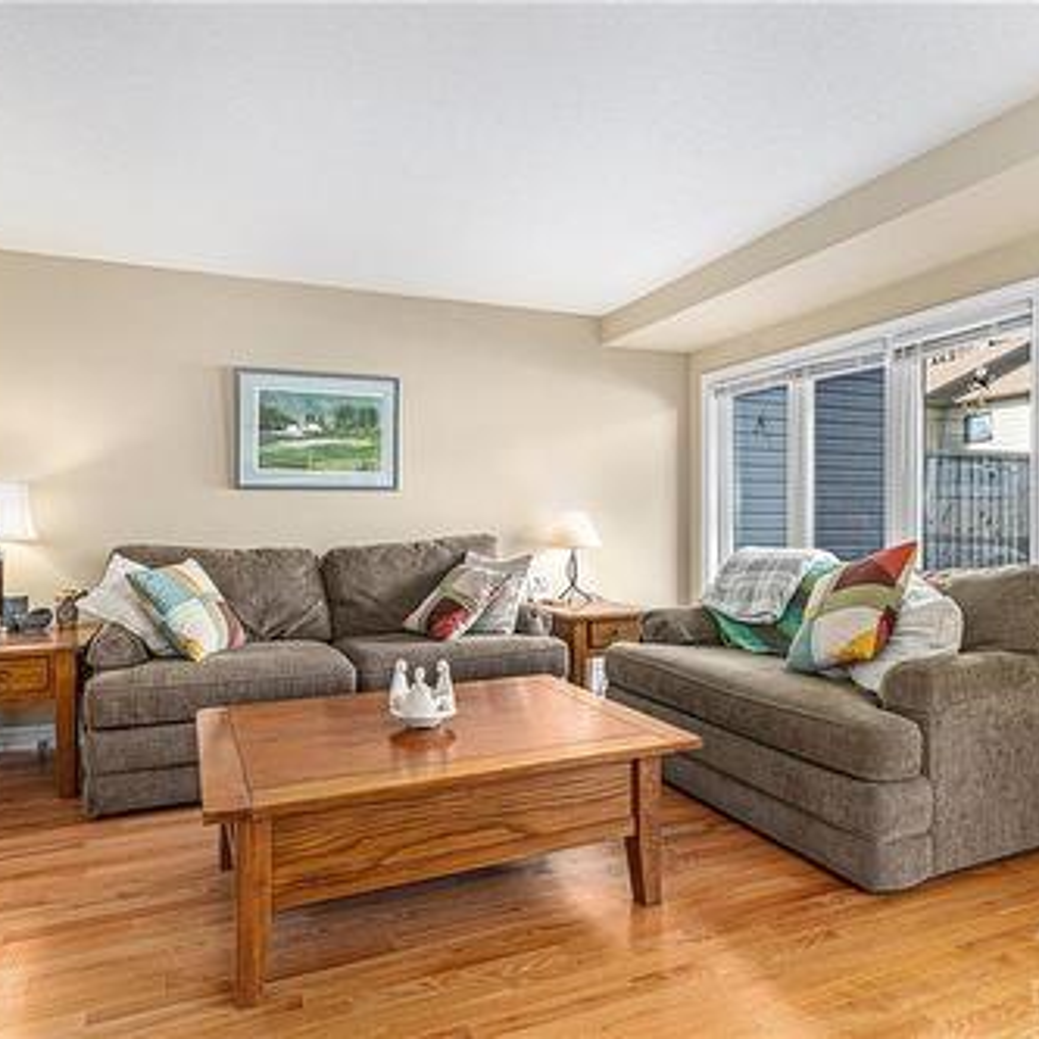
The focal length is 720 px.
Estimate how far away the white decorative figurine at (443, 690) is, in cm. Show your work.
Endpoints: (441, 659), (447, 714)
Actual size ≈ 16.4 cm
Size in pixels = √((447 − 441)² + (714 − 659)²) = 55 px
Depth = focal length × actual size / size in pixels = 720 × 16.4 / 55 = 214.7 cm
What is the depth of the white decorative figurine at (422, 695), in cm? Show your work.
Endpoints: (420, 666), (420, 718)
Actual size ≈ 14.8 cm
Size in pixels = 718 − 666 = 52 px
Depth = focal length × actual size / size in pixels = 720 × 14.8 / 52 = 204.9 cm
